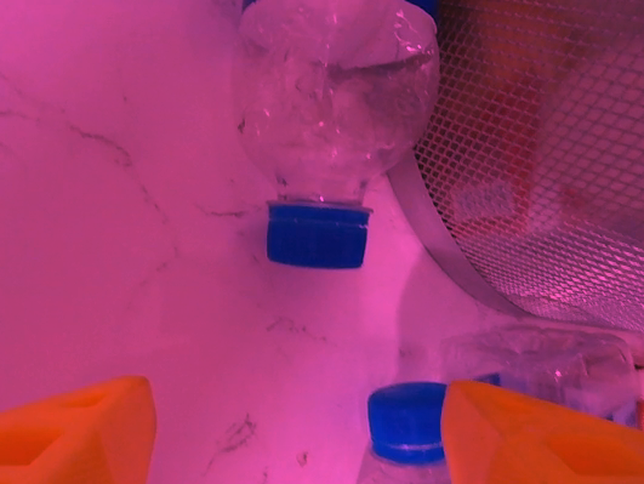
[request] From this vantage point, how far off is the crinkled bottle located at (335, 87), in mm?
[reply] roughly 134 millimetres
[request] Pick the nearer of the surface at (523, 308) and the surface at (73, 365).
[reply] the surface at (73, 365)
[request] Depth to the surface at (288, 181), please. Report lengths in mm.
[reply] roughly 142 millimetres
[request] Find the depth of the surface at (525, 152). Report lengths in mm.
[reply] roughly 140 millimetres
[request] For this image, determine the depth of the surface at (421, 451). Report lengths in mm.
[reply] roughly 145 millimetres
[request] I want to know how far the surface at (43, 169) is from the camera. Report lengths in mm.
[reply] roughly 123 millimetres
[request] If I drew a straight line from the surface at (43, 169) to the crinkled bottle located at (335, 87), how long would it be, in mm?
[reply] roughly 82 millimetres
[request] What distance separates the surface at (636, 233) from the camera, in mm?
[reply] roughly 132 millimetres
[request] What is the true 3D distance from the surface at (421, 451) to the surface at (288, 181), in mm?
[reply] roughly 92 millimetres
